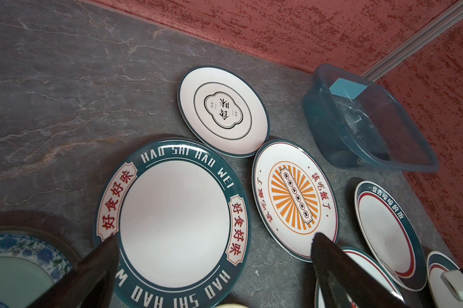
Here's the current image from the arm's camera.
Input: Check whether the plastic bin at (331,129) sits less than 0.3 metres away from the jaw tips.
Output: no
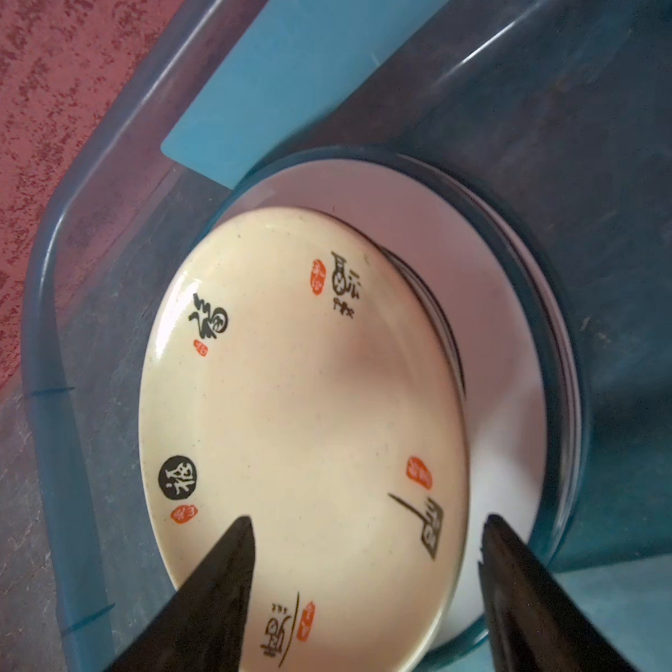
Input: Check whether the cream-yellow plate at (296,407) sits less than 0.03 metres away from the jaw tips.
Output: no
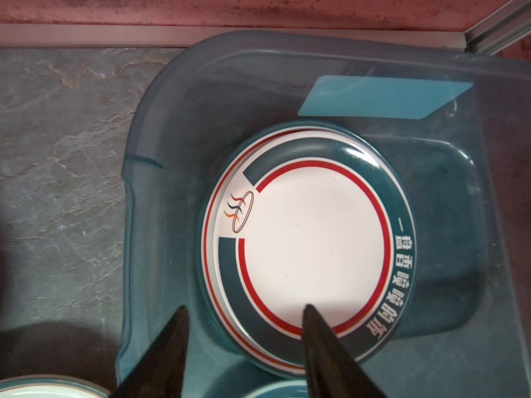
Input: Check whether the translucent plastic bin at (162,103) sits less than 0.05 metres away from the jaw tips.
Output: no
